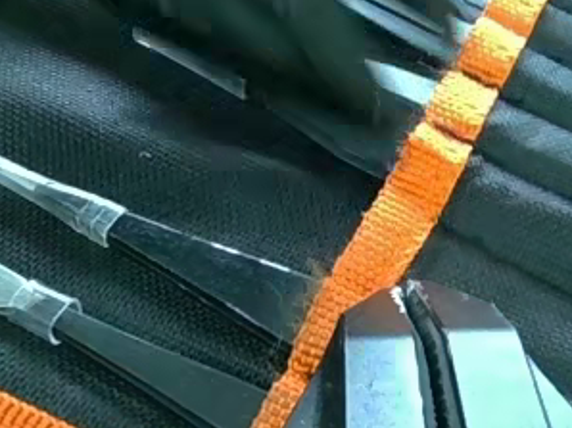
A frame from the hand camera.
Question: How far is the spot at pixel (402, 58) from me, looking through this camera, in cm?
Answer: It's 13.4 cm away.

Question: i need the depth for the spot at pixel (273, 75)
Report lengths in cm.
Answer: Maybe 12.7 cm.

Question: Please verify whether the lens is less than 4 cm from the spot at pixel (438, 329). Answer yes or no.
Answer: no

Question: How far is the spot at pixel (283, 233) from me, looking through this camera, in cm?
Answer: The spot at pixel (283, 233) sits about 11.4 cm away.

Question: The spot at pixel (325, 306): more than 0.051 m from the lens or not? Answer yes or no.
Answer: yes

